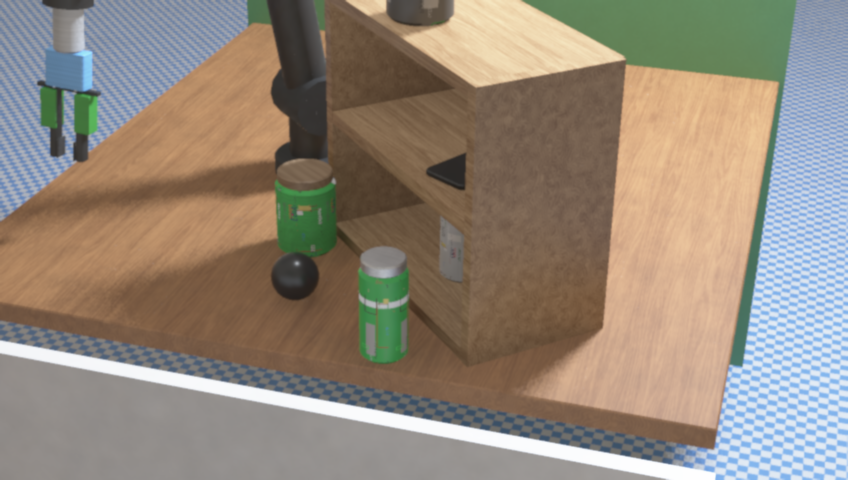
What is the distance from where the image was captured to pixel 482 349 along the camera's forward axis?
163.8 centimetres

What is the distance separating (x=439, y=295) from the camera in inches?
69.16

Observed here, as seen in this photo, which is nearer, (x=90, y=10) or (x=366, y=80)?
(x=366, y=80)

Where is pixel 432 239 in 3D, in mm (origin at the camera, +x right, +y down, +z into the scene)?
(12, -1, 1895)

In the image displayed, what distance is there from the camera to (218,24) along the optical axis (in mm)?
4674

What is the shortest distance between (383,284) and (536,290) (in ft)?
0.64

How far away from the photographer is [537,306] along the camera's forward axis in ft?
5.42

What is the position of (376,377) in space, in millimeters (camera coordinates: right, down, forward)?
(-58, 168, 1638)

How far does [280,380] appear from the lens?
8.965ft

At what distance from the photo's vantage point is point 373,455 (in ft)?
4.17

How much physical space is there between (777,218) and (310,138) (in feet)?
5.63

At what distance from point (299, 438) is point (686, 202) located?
3.133 feet

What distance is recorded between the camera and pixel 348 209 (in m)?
1.94

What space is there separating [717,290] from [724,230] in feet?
0.60

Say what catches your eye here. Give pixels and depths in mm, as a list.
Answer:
- ball [295, 276]: 1736 mm

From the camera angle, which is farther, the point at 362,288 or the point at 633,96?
the point at 633,96

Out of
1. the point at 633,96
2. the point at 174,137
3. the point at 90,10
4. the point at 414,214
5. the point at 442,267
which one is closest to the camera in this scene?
the point at 442,267

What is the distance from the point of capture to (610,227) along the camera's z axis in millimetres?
1652
